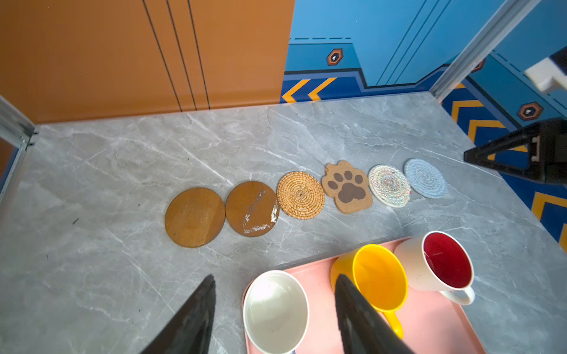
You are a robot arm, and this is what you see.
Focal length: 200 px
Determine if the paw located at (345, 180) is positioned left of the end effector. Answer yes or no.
No

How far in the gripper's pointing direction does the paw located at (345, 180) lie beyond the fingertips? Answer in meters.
Approx. 0.345 meters

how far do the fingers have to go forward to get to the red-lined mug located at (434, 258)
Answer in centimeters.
Approx. 19.7 centimeters

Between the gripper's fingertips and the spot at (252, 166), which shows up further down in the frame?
The gripper's fingertips

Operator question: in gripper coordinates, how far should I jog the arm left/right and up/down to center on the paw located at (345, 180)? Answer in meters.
Right: 0.167 meters, down: 0.133 meters

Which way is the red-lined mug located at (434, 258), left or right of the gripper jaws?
Right

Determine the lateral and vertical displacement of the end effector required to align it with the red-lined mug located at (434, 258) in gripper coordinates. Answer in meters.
Right: 0.295 meters, down: 0.209 meters

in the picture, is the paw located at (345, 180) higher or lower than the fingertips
Higher

